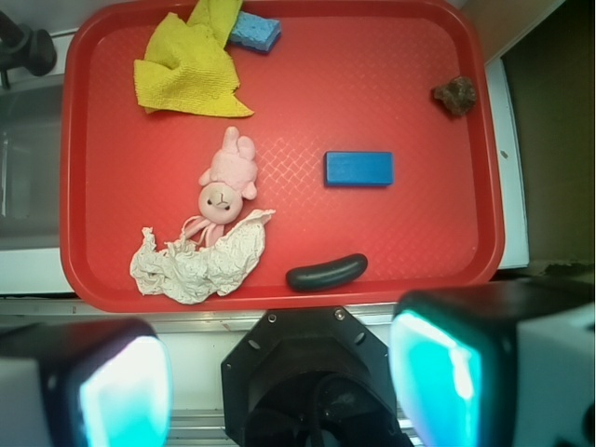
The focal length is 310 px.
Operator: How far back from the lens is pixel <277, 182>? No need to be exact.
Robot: 11 in
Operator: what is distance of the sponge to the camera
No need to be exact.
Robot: 11 in
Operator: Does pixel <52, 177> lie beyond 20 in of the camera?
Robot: nope
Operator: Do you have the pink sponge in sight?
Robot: nope
